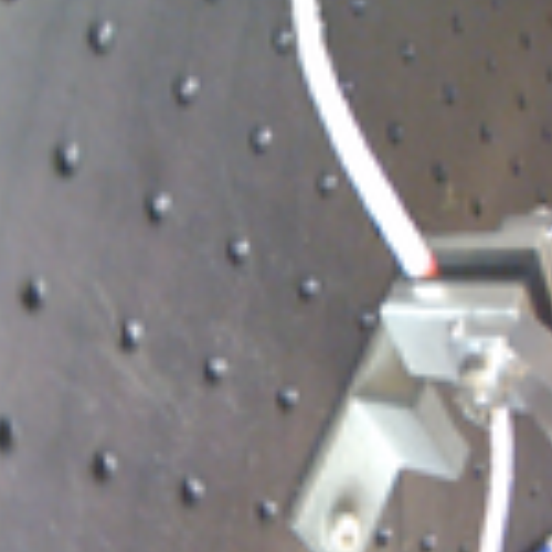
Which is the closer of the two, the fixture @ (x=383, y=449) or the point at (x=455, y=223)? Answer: The fixture @ (x=383, y=449).
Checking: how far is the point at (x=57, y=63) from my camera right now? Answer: ~13.5 centimeters.
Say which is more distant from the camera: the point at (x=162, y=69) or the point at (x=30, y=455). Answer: The point at (x=162, y=69).
